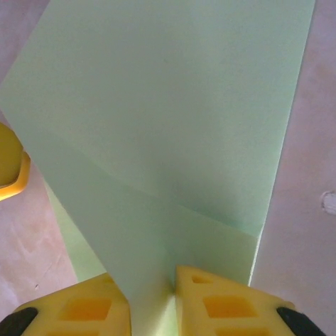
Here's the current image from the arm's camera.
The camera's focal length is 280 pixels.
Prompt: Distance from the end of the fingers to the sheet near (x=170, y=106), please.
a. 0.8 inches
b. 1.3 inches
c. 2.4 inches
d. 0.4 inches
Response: c.

